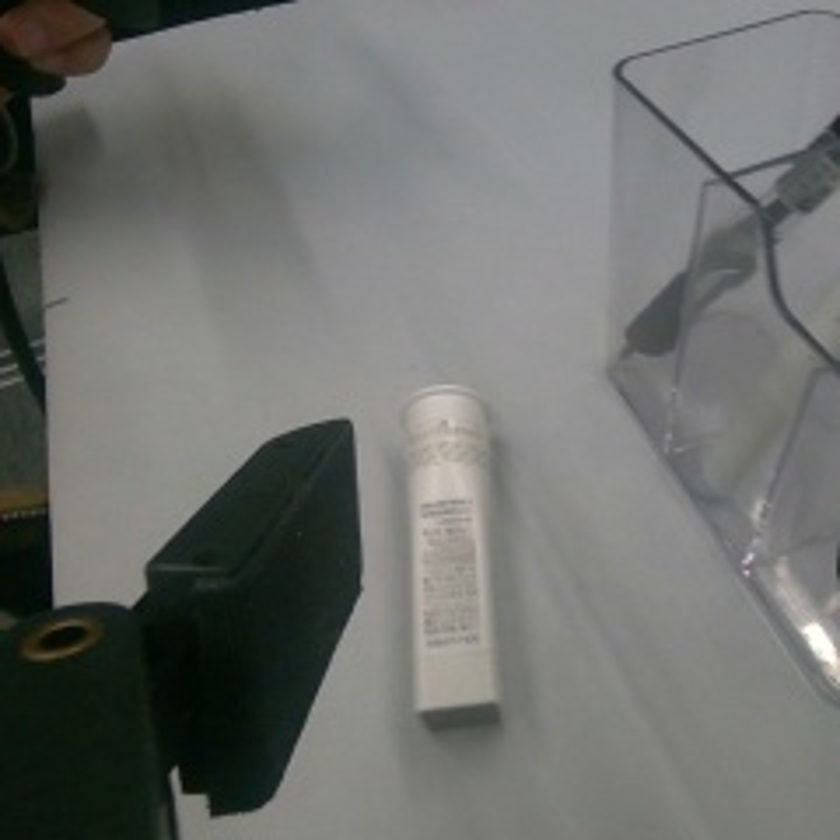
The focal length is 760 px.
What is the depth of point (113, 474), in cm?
23.2
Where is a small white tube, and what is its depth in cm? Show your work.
Pixel: (449, 446)
Edges: (444, 386), (457, 722)
Size in pixels = sqrt((457 - 444)**2 + (722 - 386)**2) = 336 px
Real size ~ 8.9 cm
Depth = focal length * real size / size in pixels = 760 * 8.9 / 336 = 20.1 cm
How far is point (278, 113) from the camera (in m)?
0.36
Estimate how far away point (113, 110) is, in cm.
36.3
